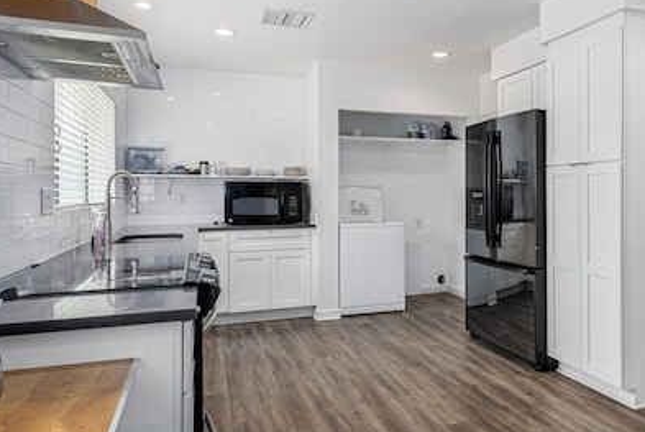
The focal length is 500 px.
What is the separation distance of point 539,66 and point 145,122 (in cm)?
370

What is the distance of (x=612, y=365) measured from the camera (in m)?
2.75

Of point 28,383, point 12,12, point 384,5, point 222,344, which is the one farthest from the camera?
point 222,344

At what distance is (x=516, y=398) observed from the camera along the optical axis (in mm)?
2881

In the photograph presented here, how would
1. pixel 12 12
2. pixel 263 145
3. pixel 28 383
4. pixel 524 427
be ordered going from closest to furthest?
pixel 28 383
pixel 12 12
pixel 524 427
pixel 263 145

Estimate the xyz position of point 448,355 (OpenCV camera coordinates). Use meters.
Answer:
(0.96, 1.04, 3.69)

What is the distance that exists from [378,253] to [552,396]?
7.68 feet

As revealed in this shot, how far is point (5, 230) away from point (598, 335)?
301 cm

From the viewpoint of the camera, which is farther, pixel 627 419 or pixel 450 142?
pixel 450 142

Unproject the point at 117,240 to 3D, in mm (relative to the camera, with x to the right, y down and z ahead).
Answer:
(-1640, 190, 4284)

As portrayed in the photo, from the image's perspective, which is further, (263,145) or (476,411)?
(263,145)

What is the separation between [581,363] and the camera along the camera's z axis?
9.85 ft

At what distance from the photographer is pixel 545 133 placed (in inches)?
128

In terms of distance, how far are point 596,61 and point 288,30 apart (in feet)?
7.42

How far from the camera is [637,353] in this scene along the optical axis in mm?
2683

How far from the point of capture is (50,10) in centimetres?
156

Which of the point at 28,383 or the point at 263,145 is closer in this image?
the point at 28,383

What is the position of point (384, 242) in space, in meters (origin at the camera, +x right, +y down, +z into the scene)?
(0.64, 0.26, 4.97)

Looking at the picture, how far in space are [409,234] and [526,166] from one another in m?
2.53

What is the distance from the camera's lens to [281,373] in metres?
3.48

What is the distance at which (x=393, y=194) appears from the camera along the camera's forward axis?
5.68 meters

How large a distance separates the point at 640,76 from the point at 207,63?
12.4 feet

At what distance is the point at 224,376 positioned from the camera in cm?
345
